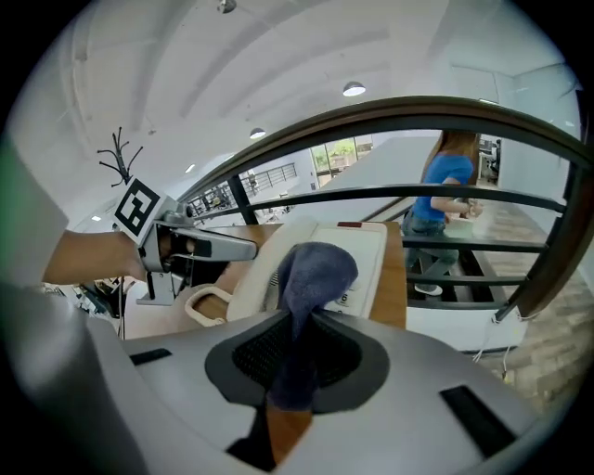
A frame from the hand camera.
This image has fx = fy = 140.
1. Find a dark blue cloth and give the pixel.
x=314, y=272
